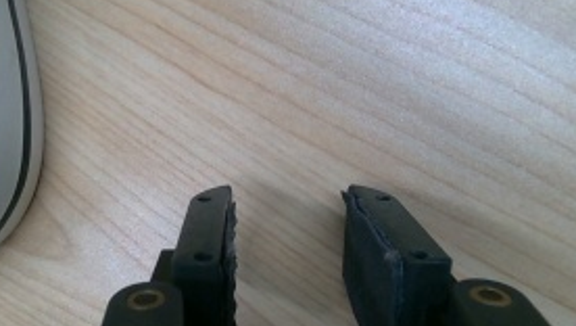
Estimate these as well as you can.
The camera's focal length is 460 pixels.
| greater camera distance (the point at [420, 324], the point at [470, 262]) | The point at [470, 262] |
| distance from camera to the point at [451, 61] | 113 mm |
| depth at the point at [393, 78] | 113 mm |
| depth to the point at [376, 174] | 112 mm |
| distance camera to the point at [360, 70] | 113 mm |
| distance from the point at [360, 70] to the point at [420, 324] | 64 mm |
